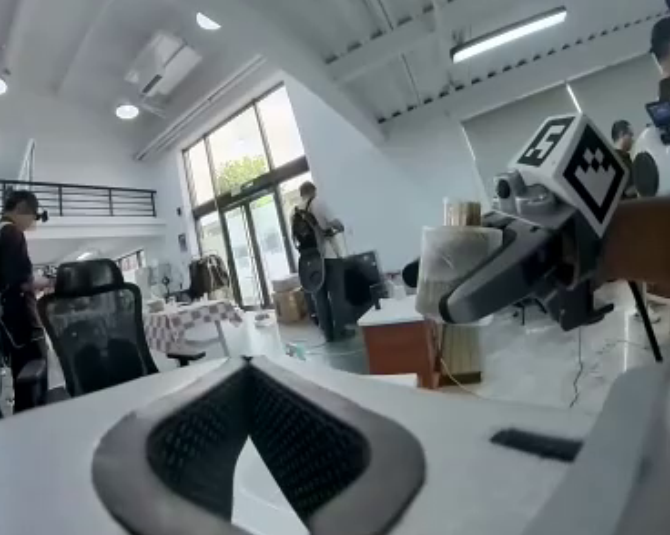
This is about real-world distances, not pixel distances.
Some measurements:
> What's the distance between the spot at pixel x=139, y=20 and the spot at pixel x=243, y=100?
2.67 m.
> Between the spot at pixel x=328, y=46 and the spot at pixel x=354, y=193, which is at greater depth?
The spot at pixel x=354, y=193.
> Between the spot at pixel x=57, y=170 and the spot at pixel x=277, y=321, what's the distance?
5.94 m.
> Is the spot at pixel x=243, y=100 nearer the camera than the spot at pixel x=139, y=20, or is it the reverse?
The spot at pixel x=139, y=20.
> Need depth of the spot at pixel x=57, y=170 from the camera.
3.75 m.
